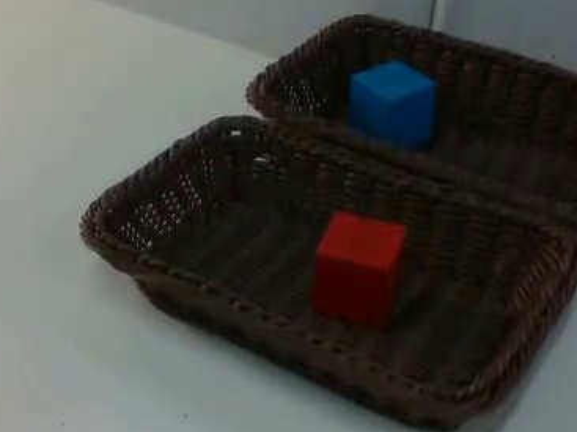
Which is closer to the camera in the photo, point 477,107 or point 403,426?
point 403,426

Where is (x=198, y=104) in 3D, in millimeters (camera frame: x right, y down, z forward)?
(-81, -100, 870)

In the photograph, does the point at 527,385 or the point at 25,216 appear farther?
the point at 25,216

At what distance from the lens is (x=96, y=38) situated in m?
0.967

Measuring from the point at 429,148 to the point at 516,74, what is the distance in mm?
90

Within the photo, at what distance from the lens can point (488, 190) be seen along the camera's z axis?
653mm

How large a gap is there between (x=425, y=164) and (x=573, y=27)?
197 millimetres

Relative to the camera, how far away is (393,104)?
0.745m

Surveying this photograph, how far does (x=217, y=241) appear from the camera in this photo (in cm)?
67.9

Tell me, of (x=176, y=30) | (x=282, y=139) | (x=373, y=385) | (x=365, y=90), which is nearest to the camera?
(x=373, y=385)

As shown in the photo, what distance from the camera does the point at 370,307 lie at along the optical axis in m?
0.603

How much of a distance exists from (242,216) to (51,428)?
0.225 meters

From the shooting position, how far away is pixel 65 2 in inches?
40.63

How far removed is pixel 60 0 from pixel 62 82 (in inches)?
7.07

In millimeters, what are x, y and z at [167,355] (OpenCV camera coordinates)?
(-77, 89, 603)

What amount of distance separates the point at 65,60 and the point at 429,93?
367 mm

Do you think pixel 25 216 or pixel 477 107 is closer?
pixel 25 216

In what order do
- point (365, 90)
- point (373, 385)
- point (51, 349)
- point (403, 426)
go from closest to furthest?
point (373, 385)
point (403, 426)
point (51, 349)
point (365, 90)

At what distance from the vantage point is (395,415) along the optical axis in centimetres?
54.9

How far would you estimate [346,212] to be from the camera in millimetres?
690

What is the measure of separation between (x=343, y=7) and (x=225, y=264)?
0.323 metres

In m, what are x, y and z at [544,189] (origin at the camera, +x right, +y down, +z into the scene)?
(0.195, -0.020, 0.747)

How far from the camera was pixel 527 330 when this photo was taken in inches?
21.29
